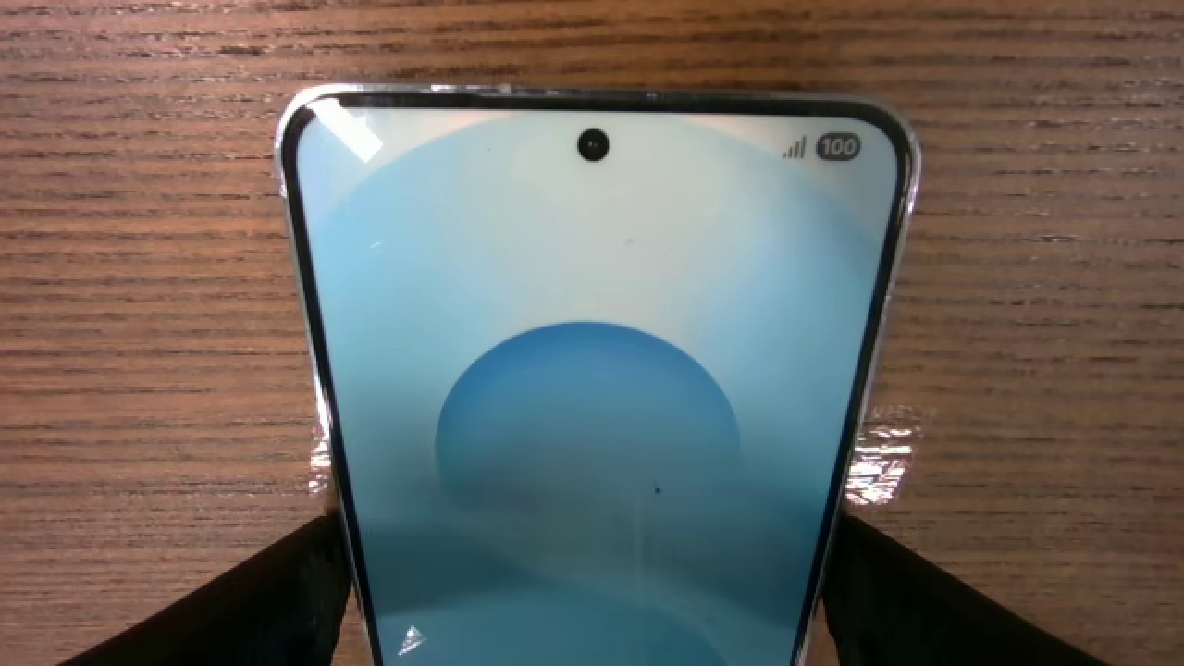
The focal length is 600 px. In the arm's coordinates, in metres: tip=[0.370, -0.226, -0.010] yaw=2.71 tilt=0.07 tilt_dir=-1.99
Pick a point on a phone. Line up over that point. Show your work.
Phone: at (598, 258)
Going straight down, the gripper lands at: (587, 547)
Gap right in the image ≈ 0.001 m
Gap up in the image ≈ 0.049 m
Image right, in the arm's axes = (cos(yaw), sin(yaw)) = (cos(2.71), sin(2.71)) = (-0.908, 0.418)
Image up, in the arm's axes = (-sin(yaw), cos(yaw)) = (-0.418, -0.908)
Move = gap right × image right + gap up × image up = 0.001 × (-0.908, 0.418) + 0.049 × (-0.418, -0.908) = (-0.021, -0.044) m
Target = tip + move = (0.370, -0.226) + (-0.021, -0.044) = (0.349, -0.270) m
Length of the move = √((-0.021)² + (-0.044)²) = 0.049 m
Lined up to begin with (within 0.02 m)? 0.049 ≥ 0.02, so no
